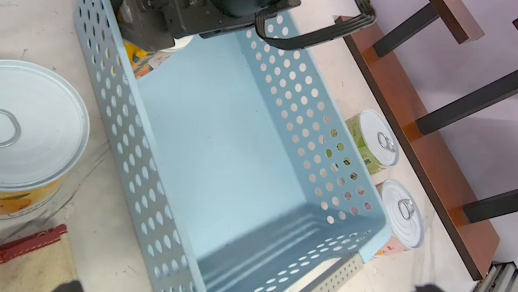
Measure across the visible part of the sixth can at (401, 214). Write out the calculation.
Actual span ≈ 7.8 cm
Endpoints: (401, 252), (402, 185)
Span in the image = √((402 − 401)² + (252 − 185)²) = 67 px
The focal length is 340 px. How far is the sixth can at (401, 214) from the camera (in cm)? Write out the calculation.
Depth = focal length × actual span / span in the image = 340 × 7.8 / 67 = 39.6 cm
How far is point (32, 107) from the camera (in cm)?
19.9
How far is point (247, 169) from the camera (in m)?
0.352
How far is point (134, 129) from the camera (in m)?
0.237
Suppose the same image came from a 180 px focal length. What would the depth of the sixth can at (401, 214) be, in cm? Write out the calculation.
Depth = focal length × actual span / span in the image = 180 × 7.8 / 67 = 21.0 cm
